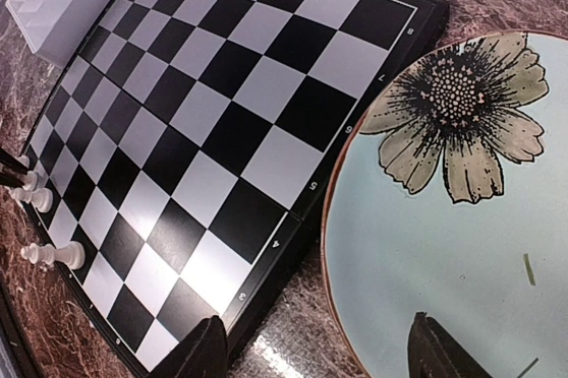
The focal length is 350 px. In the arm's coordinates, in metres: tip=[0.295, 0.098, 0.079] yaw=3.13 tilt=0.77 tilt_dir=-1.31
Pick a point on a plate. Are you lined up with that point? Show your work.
Plate: pixel (487, 209)
Where the gripper would land if it went straight down: (347, 312)
Error right in the image ≈ 0.065 m
Error up in the image ≈ 0.043 m
Image right, in the arm's axes = (cos(yaw), sin(yaw)) = (cos(3.13), sin(3.13)) = (-1.000, 0.012)
Image up, in the arm's axes = (-sin(yaw), cos(yaw)) = (-0.012, -1.000)
Move = error right * image right + error up * image up = 0.065 * (-1.000, 0.012) + 0.043 * (-0.012, -1.000) = (-0.066, -0.042) m
Goal = tip + move = (0.295, 0.098) + (-0.066, -0.042) = (0.229, 0.056) m
Distance to move = sqrt((-0.066)^2 + (-0.042)^2) = 0.078 m
Lined up (within 0.02 m)? 0.078 >= 0.02, so no
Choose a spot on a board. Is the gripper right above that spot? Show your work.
Board: pixel (195, 123)
Where the gripper would land if it went straight down: (347, 312)
Error right in the image ≈ -0.086 m
Error up in the image ≈ 0.098 m
Image right, in the arm's axes = (cos(yaw), sin(yaw)) = (cos(3.13), sin(3.13)) = (-1.000, 0.012)
Image up, in the arm's axes = (-sin(yaw), cos(yaw)) = (-0.012, -1.000)
Move = error right * image right + error up * image up = -0.086 * (-1.000, 0.012) + 0.098 * (-0.012, -1.000) = (0.085, -0.099) m
Goal = tip + move = (0.295, 0.098) + (0.085, -0.099) = (0.380, -0.001) m
Distance to move = sqrt(0.085^2 + (-0.099)^2) = 0.130 m
Lined up (within 0.02 m)? 0.130 >= 0.02, so no
